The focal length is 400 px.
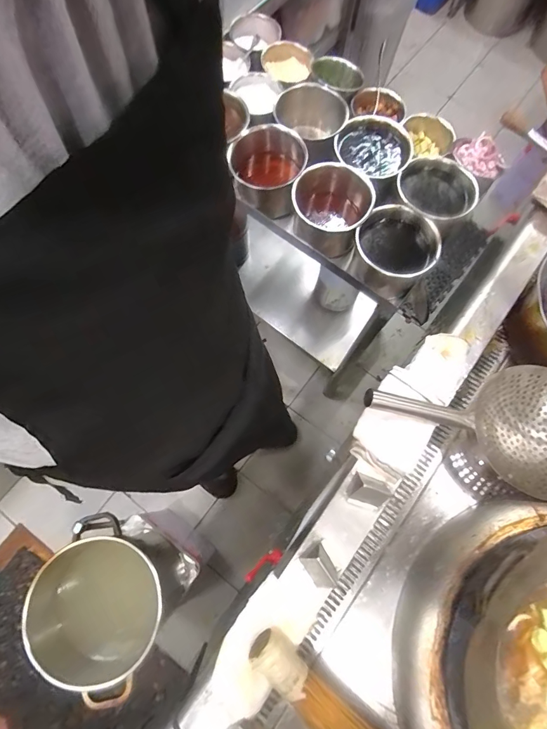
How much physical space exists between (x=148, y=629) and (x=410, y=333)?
131.4 cm

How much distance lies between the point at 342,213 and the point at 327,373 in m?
0.773

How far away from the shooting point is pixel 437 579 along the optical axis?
2.043 feet

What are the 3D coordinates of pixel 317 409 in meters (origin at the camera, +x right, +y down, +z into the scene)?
(0.180, 0.183, 1.618)

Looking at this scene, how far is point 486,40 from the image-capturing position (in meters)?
2.064

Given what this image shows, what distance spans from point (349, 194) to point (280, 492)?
996 millimetres

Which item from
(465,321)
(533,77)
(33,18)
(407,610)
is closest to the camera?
(33,18)

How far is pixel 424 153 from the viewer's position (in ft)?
2.987

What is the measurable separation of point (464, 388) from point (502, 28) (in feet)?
7.576

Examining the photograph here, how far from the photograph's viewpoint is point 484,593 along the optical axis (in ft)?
1.572

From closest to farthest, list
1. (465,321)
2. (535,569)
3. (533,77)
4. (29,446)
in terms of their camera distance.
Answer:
(29,446), (535,569), (465,321), (533,77)

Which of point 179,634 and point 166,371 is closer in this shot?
point 166,371

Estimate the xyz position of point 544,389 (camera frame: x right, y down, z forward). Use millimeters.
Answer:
(499, 46, 729)

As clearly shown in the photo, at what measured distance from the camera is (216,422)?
46.0 cm

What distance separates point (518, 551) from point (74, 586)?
0.907 metres

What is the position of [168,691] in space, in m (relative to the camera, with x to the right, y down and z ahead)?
(-0.324, 1.009, 1.222)

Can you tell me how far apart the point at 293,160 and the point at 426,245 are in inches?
12.81

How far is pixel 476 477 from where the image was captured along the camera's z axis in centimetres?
73.1

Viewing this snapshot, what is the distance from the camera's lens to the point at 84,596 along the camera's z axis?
907mm

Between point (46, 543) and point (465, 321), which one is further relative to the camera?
point (46, 543)

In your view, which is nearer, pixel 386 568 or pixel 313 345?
pixel 386 568

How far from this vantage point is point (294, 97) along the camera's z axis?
0.839m

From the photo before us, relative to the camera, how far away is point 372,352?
5.255ft
